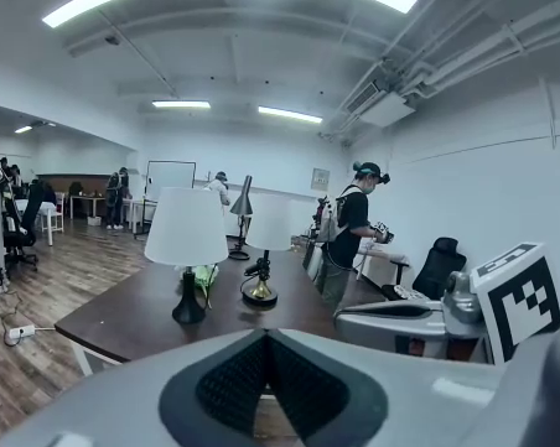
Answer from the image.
[request] Tell me the distance between the camera and the surface at column 353, row 211. Tell me briefly.
[reply] That's 1.28 meters.
[request] Can you tell me which is farther away, the surface at column 333, row 138 or the surface at column 414, row 139? Tell me briefly.
[reply] The surface at column 333, row 138 is further.
[request] What's the depth of the surface at column 211, row 155 in this frame? Tell me briefly.
[reply] I'd say 4.12 meters.
